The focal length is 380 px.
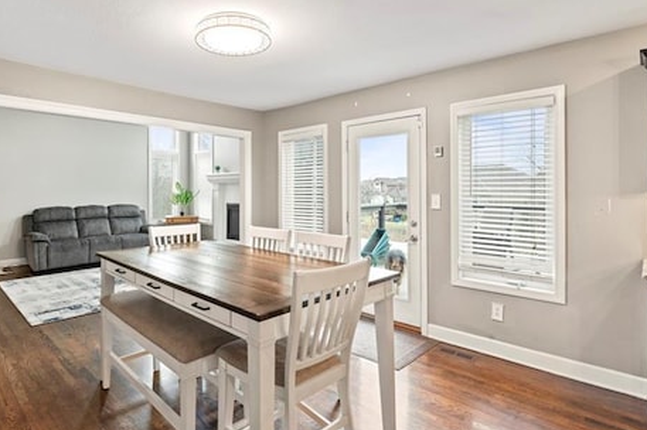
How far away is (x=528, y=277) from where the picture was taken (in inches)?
129

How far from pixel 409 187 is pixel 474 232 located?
0.72 m

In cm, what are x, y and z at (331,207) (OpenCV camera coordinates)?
(7, -10, 447)

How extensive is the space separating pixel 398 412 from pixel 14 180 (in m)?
7.27

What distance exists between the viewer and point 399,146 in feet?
12.9

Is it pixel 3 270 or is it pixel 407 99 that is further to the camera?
pixel 3 270

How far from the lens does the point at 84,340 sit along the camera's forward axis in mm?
3314

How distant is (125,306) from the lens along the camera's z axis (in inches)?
93.1

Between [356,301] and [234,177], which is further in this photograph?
[234,177]

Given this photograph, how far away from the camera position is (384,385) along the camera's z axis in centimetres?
217

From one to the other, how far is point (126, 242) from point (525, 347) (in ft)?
20.2

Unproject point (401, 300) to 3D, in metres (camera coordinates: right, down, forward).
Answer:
(0.74, 0.84, 4.00)

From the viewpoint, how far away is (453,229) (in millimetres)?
3580

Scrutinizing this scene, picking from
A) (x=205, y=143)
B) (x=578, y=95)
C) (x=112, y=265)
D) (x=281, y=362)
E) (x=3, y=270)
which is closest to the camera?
(x=281, y=362)

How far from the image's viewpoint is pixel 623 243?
9.43ft

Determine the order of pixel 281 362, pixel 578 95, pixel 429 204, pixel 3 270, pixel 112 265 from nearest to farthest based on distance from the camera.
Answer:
1. pixel 281 362
2. pixel 112 265
3. pixel 578 95
4. pixel 429 204
5. pixel 3 270

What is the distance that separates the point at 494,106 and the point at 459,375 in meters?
2.14

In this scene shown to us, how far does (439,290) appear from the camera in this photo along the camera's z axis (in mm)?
3704

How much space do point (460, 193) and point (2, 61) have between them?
13.3 ft

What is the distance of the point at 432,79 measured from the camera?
3643 millimetres

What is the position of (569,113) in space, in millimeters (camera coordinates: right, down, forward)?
(1773, -752, 3014)

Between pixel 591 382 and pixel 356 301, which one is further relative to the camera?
pixel 591 382

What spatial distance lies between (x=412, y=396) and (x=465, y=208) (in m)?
1.65
